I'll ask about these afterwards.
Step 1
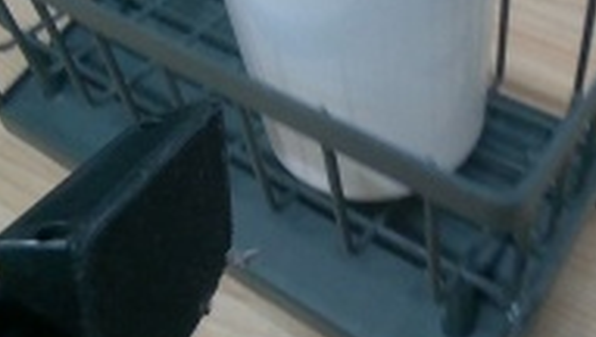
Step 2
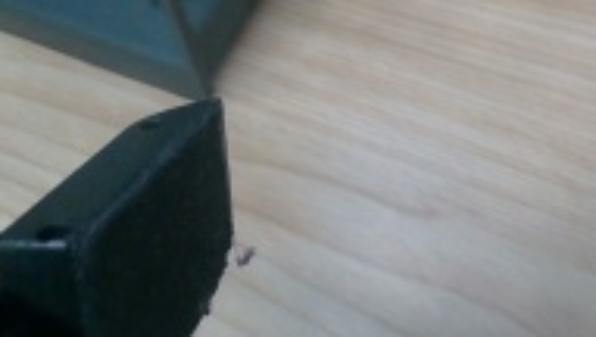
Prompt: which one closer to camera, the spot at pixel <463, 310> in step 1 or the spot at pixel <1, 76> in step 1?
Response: The spot at pixel <463, 310> in step 1.

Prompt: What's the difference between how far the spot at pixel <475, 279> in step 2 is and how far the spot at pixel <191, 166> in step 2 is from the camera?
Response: 6.1 centimetres.

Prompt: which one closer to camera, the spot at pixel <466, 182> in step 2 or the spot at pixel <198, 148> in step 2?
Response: The spot at pixel <198, 148> in step 2.

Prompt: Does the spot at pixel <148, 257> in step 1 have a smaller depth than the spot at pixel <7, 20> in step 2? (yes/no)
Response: Yes.

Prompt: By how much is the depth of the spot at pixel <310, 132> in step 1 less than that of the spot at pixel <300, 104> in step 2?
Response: 3.6 centimetres.

